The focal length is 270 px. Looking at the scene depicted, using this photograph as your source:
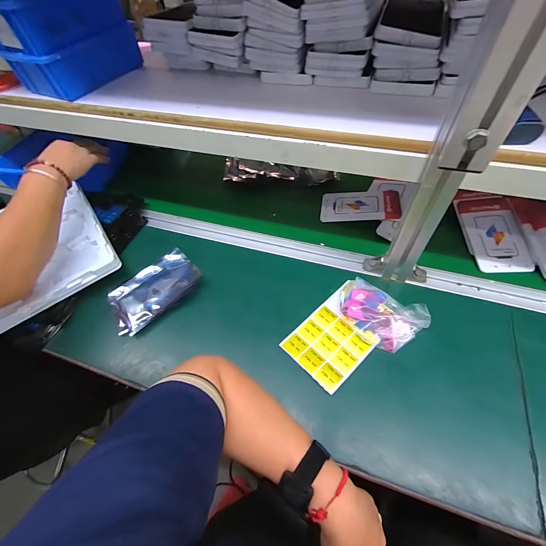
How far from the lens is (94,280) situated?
489 millimetres

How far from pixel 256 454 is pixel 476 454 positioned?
0.892 feet

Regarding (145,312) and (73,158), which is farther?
(73,158)

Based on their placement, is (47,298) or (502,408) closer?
(502,408)

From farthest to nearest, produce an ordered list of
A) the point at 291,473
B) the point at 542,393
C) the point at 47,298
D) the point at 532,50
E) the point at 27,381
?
the point at 27,381 → the point at 47,298 → the point at 542,393 → the point at 291,473 → the point at 532,50

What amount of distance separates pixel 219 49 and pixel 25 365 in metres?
0.716

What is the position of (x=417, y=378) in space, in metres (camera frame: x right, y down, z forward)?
(0.205, 0.150, 0.389)

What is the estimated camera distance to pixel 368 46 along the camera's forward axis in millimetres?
388

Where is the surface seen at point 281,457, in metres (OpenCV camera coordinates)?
(0.009, 0.203, 0.304)

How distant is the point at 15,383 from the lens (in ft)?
1.905

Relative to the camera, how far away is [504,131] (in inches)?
8.98

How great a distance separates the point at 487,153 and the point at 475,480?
362mm

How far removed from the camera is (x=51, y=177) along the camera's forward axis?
465 mm

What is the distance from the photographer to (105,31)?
453 millimetres

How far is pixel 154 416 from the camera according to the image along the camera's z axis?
23.7 centimetres

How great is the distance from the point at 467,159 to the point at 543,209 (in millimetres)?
401

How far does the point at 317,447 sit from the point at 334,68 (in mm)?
516

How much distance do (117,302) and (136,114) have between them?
12.09 inches

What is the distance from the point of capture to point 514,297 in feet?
1.492

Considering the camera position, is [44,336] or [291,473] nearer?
[291,473]

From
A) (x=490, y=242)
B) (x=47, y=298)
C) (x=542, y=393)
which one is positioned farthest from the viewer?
(x=490, y=242)

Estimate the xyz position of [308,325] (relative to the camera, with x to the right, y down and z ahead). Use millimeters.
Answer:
(57, 85, 444)

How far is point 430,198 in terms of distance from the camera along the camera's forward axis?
13.39 inches
